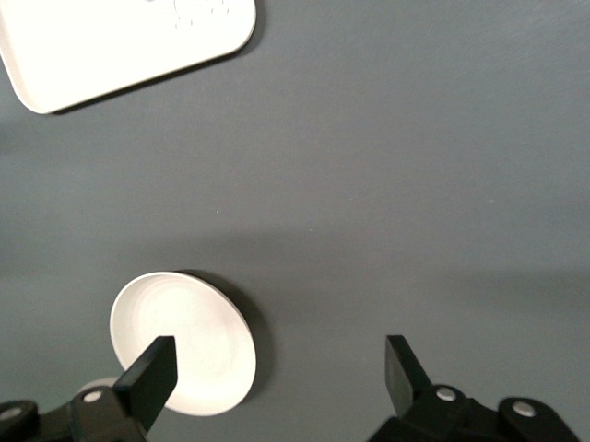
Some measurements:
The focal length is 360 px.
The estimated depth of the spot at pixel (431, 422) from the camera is 9 cm.
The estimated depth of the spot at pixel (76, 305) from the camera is 49 cm.
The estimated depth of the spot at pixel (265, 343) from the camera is 43 cm.
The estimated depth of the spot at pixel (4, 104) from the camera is 42 cm.
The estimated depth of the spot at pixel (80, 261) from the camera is 46 cm.
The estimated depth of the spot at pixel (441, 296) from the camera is 36 cm.
